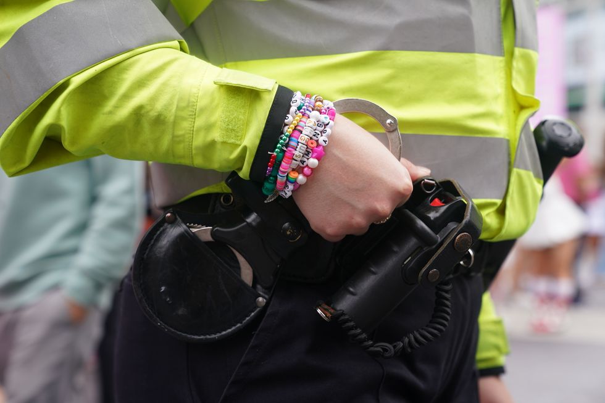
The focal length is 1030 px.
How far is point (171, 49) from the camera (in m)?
0.659
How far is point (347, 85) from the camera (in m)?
0.692
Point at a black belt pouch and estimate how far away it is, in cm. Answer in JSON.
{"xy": [192, 280], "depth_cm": 69.9}
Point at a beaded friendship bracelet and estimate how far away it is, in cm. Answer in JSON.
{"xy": [299, 145], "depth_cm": 63.9}
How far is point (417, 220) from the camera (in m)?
0.669
